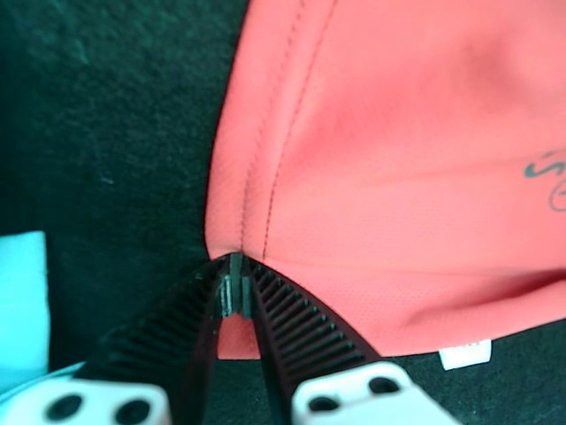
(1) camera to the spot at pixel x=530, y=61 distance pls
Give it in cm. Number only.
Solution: 13.1
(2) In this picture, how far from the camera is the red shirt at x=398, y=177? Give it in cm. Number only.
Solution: 13.7
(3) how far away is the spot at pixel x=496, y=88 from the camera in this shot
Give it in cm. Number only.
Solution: 13.3
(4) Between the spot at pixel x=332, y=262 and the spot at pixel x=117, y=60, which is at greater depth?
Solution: spot at pixel x=332, y=262
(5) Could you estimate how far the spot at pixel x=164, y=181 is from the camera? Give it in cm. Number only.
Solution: 12.2
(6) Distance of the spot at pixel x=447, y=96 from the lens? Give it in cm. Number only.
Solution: 13.1
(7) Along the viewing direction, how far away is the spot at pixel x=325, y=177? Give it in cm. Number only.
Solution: 12.8
